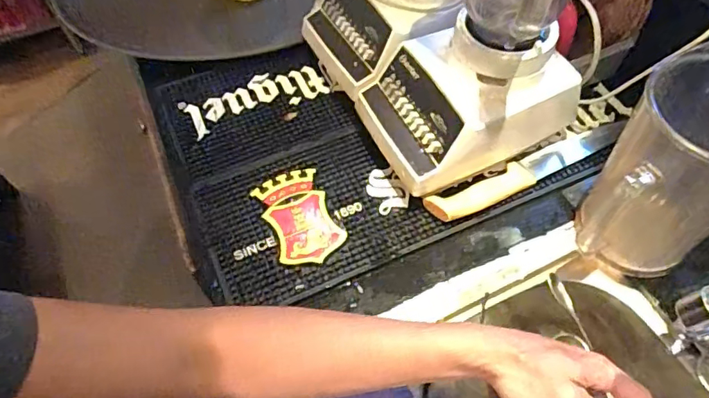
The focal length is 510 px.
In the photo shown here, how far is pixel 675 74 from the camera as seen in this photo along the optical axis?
452 mm

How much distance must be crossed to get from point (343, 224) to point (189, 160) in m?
0.23

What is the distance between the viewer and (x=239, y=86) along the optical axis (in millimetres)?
733

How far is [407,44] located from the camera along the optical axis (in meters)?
0.59

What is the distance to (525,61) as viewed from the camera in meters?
0.51

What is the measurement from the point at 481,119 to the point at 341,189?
189 millimetres

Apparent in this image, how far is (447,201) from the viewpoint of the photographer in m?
0.58

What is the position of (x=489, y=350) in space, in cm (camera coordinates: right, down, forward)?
(10.3, 11.5, 38.5)

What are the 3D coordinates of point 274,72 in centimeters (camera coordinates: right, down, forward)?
(-11.6, -18.3, 73.5)

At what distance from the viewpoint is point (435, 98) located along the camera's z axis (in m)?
0.56

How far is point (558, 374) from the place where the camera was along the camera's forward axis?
36.5cm

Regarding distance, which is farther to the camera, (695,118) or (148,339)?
(695,118)

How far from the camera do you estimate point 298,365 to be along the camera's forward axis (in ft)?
1.25

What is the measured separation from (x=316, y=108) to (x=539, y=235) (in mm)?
338

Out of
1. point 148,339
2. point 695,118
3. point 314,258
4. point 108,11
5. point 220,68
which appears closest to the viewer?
point 148,339

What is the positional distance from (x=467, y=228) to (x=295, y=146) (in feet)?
0.81

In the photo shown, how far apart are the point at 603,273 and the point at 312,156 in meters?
0.37

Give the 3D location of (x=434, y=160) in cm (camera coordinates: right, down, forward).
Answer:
(8.8, -4.3, 55.7)

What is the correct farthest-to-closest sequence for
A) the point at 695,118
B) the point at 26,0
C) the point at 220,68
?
the point at 26,0 > the point at 220,68 > the point at 695,118

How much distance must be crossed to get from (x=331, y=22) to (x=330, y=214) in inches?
10.65

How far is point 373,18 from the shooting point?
63.4cm

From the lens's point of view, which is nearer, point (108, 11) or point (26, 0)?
point (108, 11)

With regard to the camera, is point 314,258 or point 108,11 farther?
point 108,11
